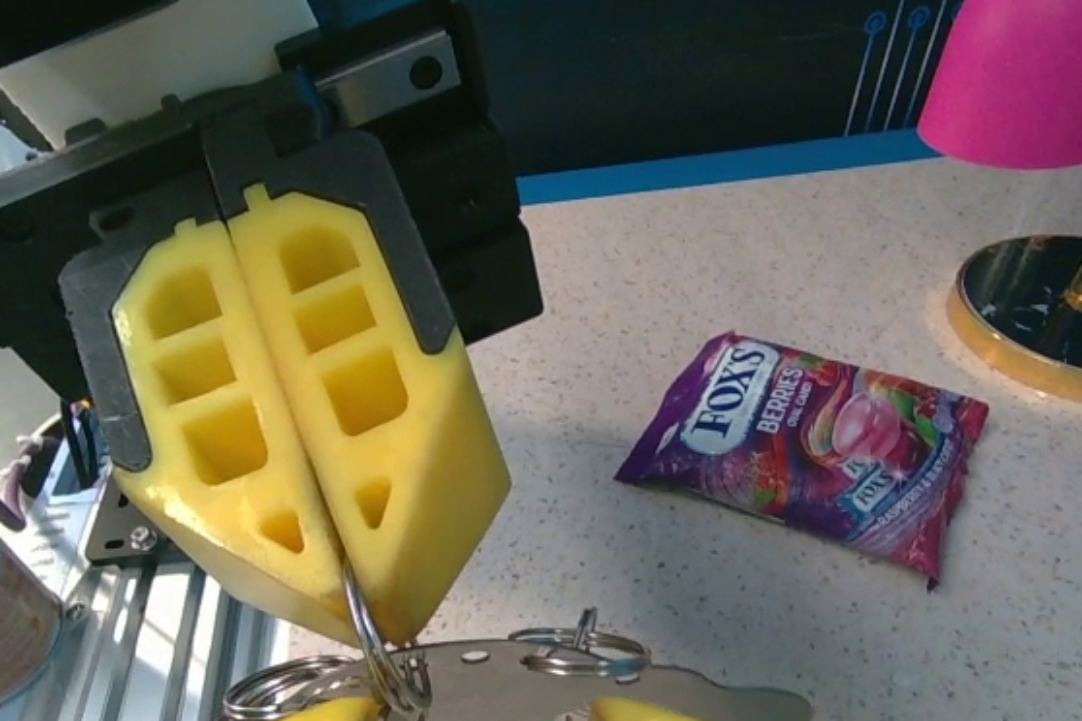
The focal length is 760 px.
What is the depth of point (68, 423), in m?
0.456
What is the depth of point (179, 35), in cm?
12.5
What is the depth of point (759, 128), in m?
0.701
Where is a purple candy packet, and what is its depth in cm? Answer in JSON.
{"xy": [846, 452], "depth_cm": 38.9}
